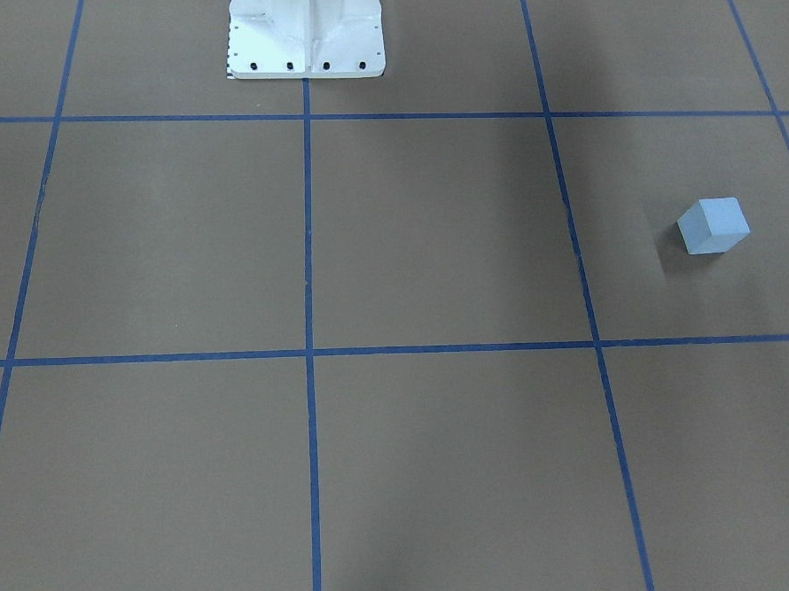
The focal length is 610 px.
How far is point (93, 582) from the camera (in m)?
0.707
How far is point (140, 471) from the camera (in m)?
0.761
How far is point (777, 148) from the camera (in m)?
1.016
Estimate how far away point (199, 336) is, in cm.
83.9
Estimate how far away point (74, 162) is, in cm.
93.4
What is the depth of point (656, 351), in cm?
85.5
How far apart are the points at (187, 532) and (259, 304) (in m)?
0.304
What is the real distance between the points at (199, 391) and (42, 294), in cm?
26.4
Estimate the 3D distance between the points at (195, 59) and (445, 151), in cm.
44.8
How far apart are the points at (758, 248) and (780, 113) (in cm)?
28.9
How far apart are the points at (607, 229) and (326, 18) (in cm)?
56.6
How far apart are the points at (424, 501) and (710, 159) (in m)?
0.731
